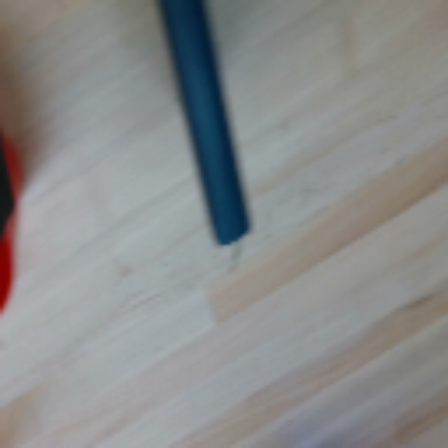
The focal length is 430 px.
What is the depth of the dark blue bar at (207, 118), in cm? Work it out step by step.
Real span ≈ 1.5 cm
Endpoints: (190, 123), (224, 115)
Apparent span = sqrt((224 - 190)^2 + (123 - 115)^2) = 35 px
Depth = focal length * real span / apparent span = 430 * 1.5 / 35 = 18.4 cm
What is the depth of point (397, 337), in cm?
43.9
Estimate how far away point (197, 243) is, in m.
0.361
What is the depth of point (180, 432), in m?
0.422
